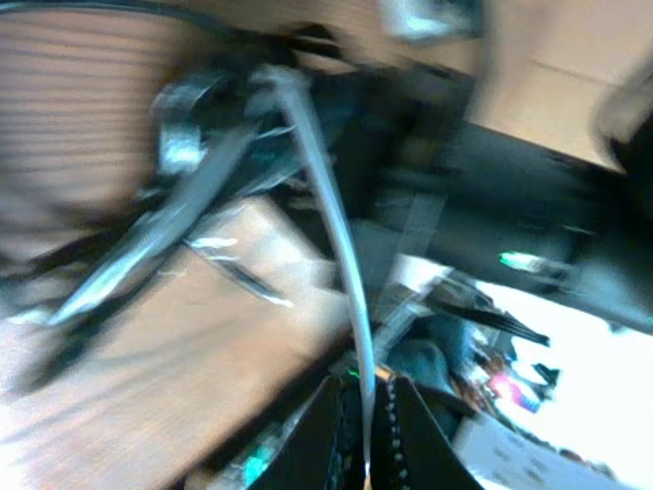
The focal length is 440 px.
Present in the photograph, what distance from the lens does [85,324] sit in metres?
0.208

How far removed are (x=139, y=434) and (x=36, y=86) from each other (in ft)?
0.685

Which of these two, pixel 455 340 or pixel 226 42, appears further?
pixel 455 340

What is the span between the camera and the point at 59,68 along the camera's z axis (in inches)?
6.09

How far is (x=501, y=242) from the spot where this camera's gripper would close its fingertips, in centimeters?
8.2

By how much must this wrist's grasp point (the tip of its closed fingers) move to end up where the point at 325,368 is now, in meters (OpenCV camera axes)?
(-0.008, 0.093, 0.363)

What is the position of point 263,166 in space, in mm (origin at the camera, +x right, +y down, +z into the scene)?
(-24, -31, 178)

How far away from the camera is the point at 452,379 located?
1885 millimetres

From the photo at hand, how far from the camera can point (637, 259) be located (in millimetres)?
140

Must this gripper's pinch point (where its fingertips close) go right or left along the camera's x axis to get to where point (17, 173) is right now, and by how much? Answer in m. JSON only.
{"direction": "left", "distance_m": 0.112}

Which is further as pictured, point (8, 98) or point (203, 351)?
point (203, 351)

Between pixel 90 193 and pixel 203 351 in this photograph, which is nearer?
pixel 90 193

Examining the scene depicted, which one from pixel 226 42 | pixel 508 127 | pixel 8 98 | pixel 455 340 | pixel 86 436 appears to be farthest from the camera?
pixel 455 340

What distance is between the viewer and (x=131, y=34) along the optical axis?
16.9 centimetres

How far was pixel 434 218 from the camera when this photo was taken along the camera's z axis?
0.492 ft

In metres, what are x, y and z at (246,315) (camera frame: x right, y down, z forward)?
(-0.055, 0.050, 0.319)

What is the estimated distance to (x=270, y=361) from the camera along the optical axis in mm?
385

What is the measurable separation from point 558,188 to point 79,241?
18.4 centimetres

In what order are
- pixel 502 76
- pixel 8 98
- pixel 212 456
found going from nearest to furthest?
1. pixel 8 98
2. pixel 212 456
3. pixel 502 76

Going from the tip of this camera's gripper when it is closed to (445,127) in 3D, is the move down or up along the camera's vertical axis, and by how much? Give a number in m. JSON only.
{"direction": "up", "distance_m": 0.073}

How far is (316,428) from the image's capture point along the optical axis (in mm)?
71

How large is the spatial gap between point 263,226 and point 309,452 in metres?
0.234

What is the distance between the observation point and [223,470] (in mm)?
383

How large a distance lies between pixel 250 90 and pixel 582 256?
137mm

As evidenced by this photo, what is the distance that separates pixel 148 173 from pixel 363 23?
0.576 ft

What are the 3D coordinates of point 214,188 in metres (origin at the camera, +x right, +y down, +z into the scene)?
(-0.046, -0.023, 0.189)

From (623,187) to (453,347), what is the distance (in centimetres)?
193.9
